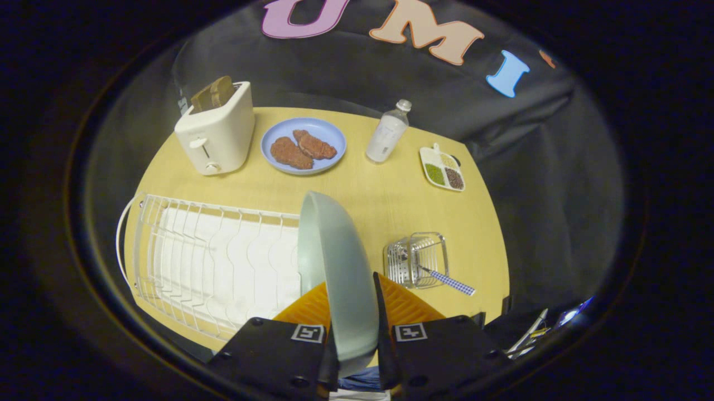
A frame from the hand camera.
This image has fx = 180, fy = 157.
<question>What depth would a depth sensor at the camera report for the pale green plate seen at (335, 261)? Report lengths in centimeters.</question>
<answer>9.2 centimeters</answer>
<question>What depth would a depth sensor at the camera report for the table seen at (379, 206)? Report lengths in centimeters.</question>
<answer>40.3 centimeters</answer>
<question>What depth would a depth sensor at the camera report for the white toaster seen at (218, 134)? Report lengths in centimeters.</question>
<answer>22.5 centimeters</answer>
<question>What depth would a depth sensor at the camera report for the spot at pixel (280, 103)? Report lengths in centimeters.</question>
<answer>61.3 centimeters</answer>
